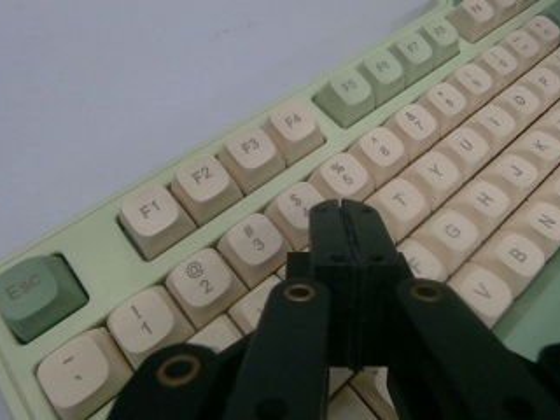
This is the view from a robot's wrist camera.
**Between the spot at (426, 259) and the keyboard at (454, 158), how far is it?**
In the real scene, the keyboard at (454, 158) and the spot at (426, 259) are separated by 4.5 centimeters, point to point.

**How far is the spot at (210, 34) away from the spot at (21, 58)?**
The direct distance between the spot at (210, 34) and the spot at (21, 58) works out to 10.3 centimeters.

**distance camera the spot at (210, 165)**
The camera is separated from the spot at (210, 165) by 12.5 centimeters.

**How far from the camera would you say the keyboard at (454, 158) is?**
Along the camera's viewing axis, the keyboard at (454, 158) is 13.8 centimeters out.

